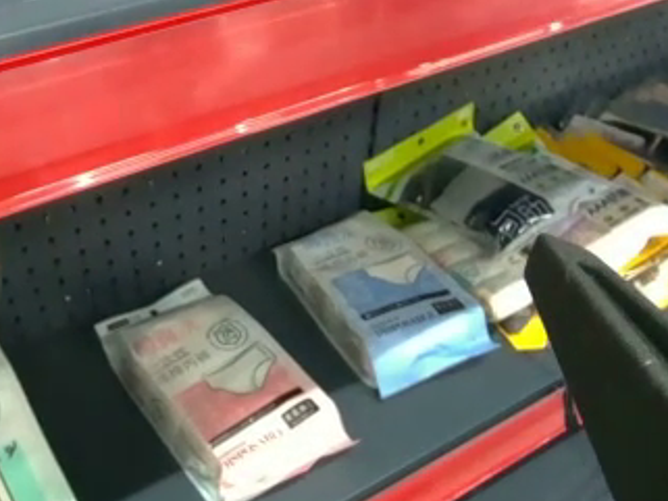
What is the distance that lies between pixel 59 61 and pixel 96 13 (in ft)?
0.059

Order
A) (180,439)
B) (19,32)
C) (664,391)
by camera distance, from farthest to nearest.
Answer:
(180,439), (19,32), (664,391)

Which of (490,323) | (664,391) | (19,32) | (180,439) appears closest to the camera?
(664,391)

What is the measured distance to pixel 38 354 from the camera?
1.957 feet

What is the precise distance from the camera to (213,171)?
65.6 centimetres

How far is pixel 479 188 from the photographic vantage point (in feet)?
2.353

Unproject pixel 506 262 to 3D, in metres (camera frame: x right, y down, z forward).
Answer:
(0.156, 0.012, 0.677)

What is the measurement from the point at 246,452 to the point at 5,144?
0.371m

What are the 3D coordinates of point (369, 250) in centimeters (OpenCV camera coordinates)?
(3.1, 0.0, 68.4)

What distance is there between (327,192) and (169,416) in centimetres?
31.6

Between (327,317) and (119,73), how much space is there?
1.509 ft

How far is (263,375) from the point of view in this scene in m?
0.558

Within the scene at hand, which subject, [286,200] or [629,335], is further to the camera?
[286,200]

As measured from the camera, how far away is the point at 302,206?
0.738 meters

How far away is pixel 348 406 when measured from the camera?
0.590 meters

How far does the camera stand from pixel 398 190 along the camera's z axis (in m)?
0.766

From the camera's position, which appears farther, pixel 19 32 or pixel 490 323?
pixel 490 323

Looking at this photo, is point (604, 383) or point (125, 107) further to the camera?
point (125, 107)

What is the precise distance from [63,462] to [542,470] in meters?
0.688

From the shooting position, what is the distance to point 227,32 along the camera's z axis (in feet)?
0.697

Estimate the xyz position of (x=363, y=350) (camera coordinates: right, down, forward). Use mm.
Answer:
(22, 85, 595)

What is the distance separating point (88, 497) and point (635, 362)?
1.625 ft

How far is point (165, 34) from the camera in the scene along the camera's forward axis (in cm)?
20.2
